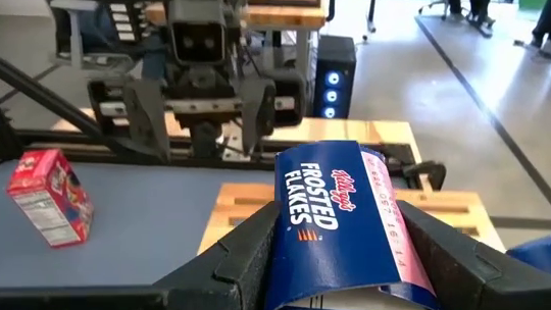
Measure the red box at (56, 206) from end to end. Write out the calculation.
Actual span ≈ 13.3 cm
Edges: (23, 156), (80, 242)
Apparent span = √((80 − 23)² + (242 − 156)²) = 103 px
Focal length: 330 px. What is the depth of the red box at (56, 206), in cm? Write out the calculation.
Depth = focal length × actual span / apparent span = 330 × 13.3 / 103 = 42.6 cm
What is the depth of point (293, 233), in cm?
8.4
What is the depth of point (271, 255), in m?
0.082
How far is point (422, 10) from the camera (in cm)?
457.8
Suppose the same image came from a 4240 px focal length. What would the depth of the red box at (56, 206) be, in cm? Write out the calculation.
Depth = focal length × actual span / apparent span = 4240 × 13.3 / 103 = 547.5 cm
